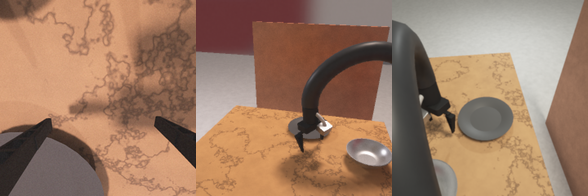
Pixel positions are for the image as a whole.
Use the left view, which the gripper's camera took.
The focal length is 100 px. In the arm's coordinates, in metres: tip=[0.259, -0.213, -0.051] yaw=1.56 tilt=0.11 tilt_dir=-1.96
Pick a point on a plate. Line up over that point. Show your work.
Plate: pixel (55, 172)
Spot straight below the gripper: (104, 113)
Error right in the image ≈ -0.070 m
Error up in the image ≈ -0.096 m
Image right, in the arm's axes = (cos(yaw), sin(yaw)) = (cos(1.56), sin(1.56)) = (0.011, 1.000)
Image up, in the arm's axes = (-sin(yaw), cos(yaw)) = (-1.000, 0.011)
Move = error right × image right + error up × image up = -0.070 × (0.011, 1.000) + (-0.096) × (-1.000, 0.011) = (0.095, -0.071) m
Target = tip + move = (0.259, -0.213) + (0.095, -0.071) = (0.354, -0.284) m
Distance to move = √(0.095² + (-0.071)²) = 0.119 m
Lined up before the move (within 0.02 m)? 0.119 ≥ 0.02, so no
